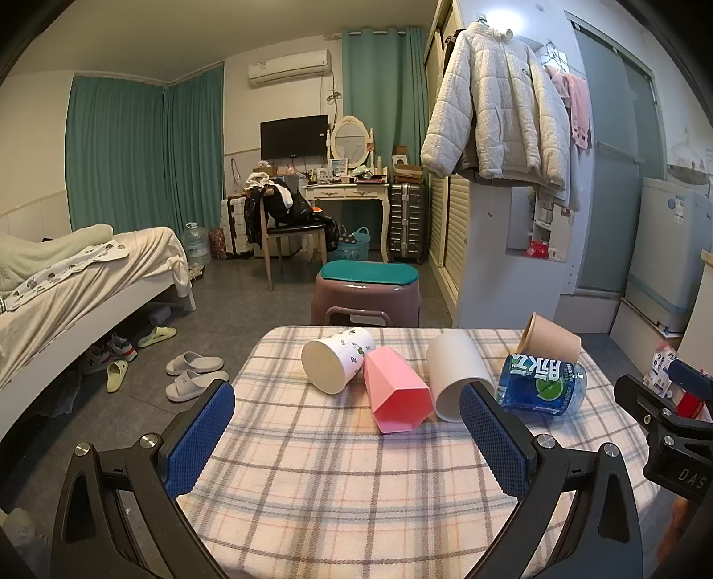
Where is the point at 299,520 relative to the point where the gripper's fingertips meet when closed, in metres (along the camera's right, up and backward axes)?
(-0.041, -0.154, -0.052)

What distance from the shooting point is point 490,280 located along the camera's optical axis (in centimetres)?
121.3

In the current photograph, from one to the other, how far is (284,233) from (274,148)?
4.512ft

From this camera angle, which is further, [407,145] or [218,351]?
[407,145]

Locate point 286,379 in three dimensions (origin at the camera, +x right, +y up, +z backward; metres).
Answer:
(-0.081, -0.101, -0.359)

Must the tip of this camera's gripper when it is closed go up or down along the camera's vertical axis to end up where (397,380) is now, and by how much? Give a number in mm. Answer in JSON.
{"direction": "down", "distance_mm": 42}

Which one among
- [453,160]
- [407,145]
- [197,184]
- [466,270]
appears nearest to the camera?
[453,160]

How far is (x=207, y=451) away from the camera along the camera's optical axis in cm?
7.7

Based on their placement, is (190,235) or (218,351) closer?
(218,351)

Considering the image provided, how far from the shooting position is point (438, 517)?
0.584 ft

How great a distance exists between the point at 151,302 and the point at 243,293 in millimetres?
731

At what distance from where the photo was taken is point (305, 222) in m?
1.815

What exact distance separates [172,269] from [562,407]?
5.871ft

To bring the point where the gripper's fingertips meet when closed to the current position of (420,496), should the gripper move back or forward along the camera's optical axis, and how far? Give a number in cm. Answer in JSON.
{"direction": "forward", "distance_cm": 7.1}

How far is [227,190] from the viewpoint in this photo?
2.839m

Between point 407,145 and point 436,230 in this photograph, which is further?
point 407,145

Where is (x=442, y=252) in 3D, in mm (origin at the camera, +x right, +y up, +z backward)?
(720, 397, -1943)

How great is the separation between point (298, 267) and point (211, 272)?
0.863 meters

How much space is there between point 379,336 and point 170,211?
3.833 m

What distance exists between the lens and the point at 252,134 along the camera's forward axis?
8.119 ft

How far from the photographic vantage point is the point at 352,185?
7.216ft

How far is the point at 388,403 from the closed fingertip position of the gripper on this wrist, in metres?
0.144

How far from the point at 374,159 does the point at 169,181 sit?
8.914ft

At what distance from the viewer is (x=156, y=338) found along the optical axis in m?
1.312

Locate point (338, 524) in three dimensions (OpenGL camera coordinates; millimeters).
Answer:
(-7, -188, -180)

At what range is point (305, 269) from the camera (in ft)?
7.647

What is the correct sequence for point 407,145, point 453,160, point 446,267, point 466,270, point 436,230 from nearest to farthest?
point 453,160
point 466,270
point 446,267
point 436,230
point 407,145
